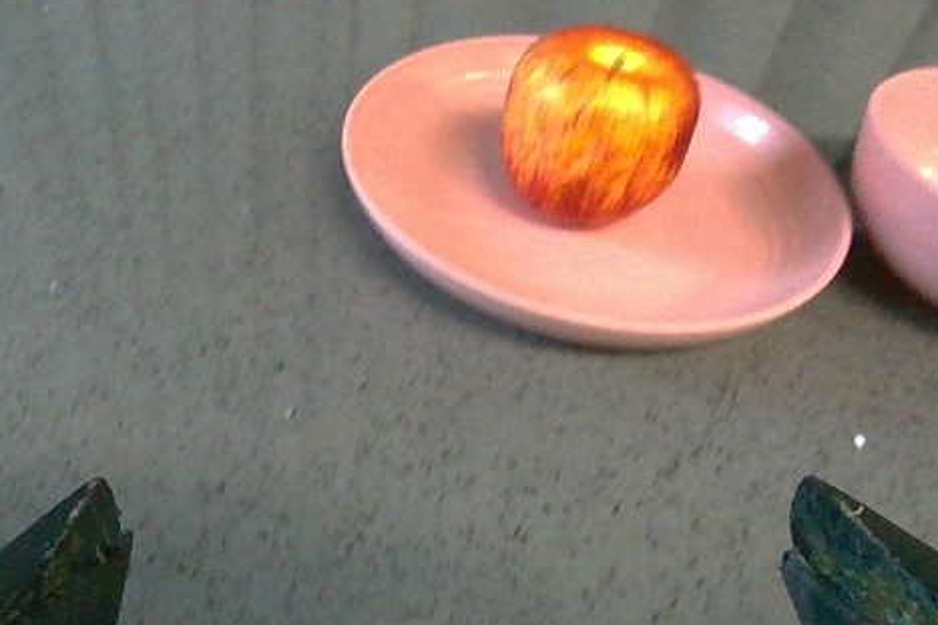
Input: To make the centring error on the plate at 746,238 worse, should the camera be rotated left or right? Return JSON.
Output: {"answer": "left"}
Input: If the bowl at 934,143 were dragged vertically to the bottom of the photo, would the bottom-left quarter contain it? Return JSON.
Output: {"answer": "no"}
